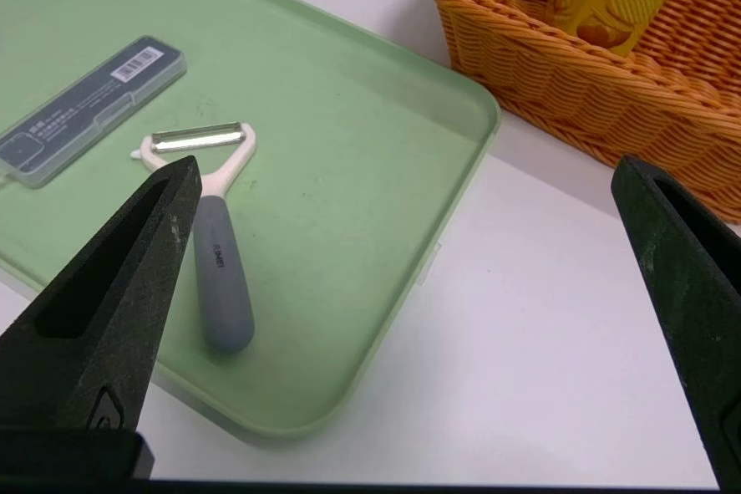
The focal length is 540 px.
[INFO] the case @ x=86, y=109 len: 4.9in
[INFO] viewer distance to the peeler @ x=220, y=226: 10.7in
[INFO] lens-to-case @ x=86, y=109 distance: 12.2in
